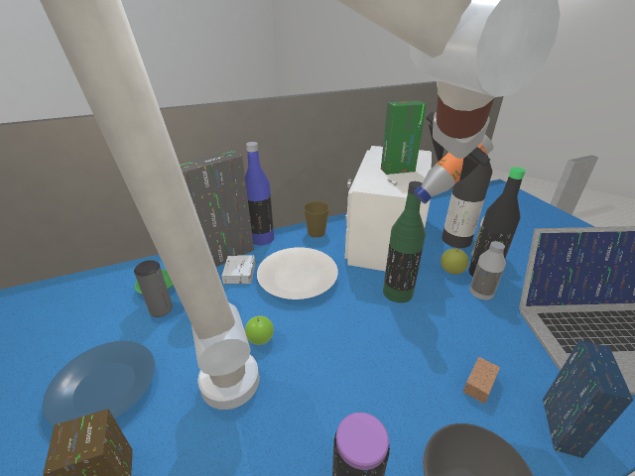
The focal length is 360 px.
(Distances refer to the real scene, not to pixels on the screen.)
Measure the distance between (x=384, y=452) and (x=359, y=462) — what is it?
0.114ft

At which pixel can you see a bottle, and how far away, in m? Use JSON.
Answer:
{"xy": [258, 198], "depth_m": 0.992}

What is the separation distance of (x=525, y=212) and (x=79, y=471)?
4.419 feet

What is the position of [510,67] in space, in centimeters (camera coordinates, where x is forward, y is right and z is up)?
(30.2, 16.3, 14.4)

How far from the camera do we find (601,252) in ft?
2.629

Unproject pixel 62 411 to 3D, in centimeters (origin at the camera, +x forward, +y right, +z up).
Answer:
(63.8, -45.5, -30.8)

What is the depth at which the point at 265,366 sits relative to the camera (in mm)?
728

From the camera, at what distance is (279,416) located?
2.107 feet

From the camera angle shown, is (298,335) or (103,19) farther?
(298,335)

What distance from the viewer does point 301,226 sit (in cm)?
116.6

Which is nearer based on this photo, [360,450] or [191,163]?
[360,450]

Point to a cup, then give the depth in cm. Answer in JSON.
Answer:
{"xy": [317, 220], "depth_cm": 106.8}

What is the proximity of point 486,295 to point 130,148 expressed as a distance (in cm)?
82.3

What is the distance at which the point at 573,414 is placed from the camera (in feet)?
1.809

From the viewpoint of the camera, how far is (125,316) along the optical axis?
33.08 inches

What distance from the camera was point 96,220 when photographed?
1.025 meters

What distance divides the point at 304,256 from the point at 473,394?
53.5cm

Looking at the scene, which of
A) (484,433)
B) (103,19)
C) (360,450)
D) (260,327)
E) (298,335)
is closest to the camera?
(103,19)

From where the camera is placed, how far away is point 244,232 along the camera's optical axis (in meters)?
1.005
